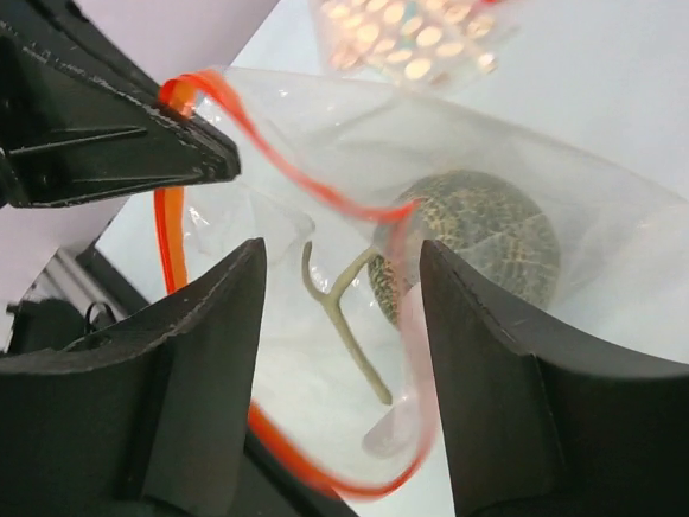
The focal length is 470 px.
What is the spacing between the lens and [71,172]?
0.189 m

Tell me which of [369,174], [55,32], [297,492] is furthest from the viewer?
[369,174]

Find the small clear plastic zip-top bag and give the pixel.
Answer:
(348, 131)

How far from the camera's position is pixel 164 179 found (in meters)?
0.190

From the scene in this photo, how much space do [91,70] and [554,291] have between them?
0.358 meters

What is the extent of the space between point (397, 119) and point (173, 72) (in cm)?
41.5

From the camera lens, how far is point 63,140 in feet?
0.586

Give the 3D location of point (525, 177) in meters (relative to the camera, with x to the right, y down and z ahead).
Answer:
(0.177, -0.079, 0.452)

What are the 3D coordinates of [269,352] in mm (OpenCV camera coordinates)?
(-79, 99, 491)

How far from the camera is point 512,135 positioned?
0.480 metres

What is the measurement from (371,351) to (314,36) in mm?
570

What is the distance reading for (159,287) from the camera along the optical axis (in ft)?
2.043

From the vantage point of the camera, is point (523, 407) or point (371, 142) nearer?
point (523, 407)

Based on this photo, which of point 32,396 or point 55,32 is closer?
point 32,396

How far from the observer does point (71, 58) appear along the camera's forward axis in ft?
0.551

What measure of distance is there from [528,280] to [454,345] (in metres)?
0.303

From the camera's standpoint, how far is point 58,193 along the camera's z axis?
0.619ft

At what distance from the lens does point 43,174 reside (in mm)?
183
